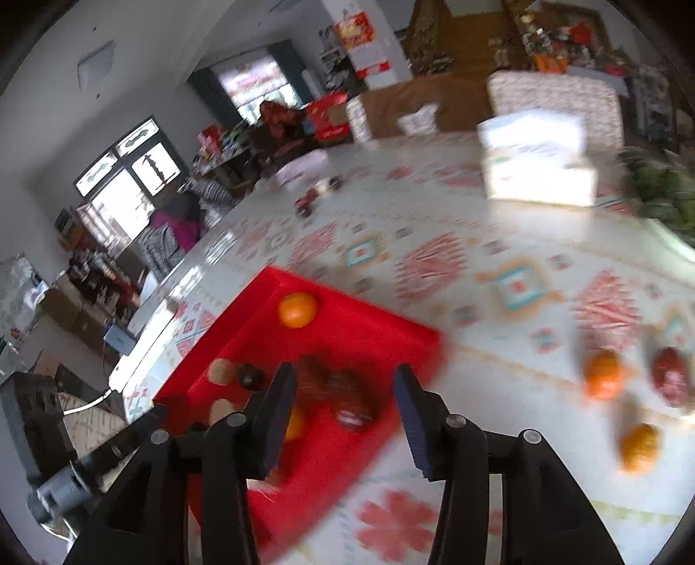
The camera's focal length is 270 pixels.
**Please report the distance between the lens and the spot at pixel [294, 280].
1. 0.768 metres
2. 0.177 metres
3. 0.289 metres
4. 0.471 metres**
3

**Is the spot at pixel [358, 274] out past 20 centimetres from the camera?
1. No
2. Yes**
2

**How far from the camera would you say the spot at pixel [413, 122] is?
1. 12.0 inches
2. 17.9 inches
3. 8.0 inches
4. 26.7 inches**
4

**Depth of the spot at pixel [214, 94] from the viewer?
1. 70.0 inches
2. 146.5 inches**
2

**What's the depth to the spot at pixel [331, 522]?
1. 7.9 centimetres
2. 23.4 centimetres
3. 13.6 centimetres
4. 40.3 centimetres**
3

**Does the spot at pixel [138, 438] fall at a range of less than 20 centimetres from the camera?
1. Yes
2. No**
1

